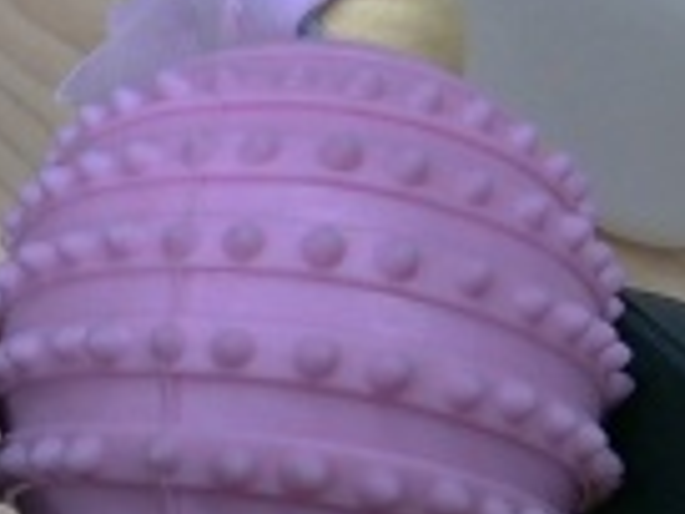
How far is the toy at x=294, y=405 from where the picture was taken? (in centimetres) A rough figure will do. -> The toy at x=294, y=405 sits about 7 cm away.
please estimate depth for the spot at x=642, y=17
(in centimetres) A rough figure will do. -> I'd say 18 cm.
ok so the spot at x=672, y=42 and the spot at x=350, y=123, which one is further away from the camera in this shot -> That would be the spot at x=672, y=42.
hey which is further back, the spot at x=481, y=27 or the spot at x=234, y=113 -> The spot at x=481, y=27 is further.
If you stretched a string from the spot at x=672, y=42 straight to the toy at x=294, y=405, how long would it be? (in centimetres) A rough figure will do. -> Looks like 13 cm.
